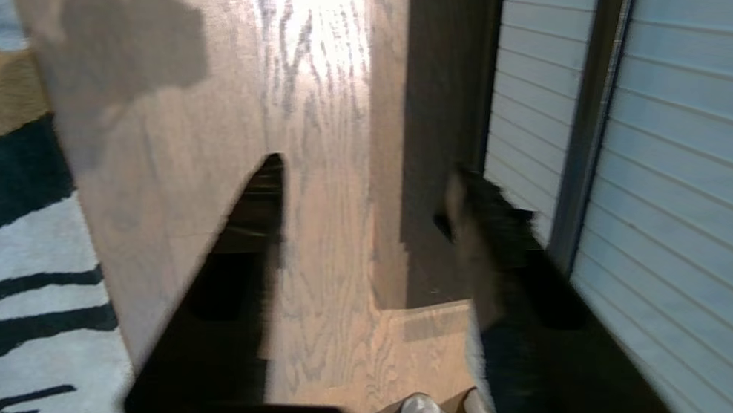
* **depth reading for point (716, 32):** 26.2cm
* **camera depth of point (361, 301):** 69.8cm
* **farther object (point (287, 331) | point (561, 131)):** Point (287, 331)
* **point (27, 33) range from camera:** 42.9cm
* **camera-to-point (185, 181) distance:** 54.0cm
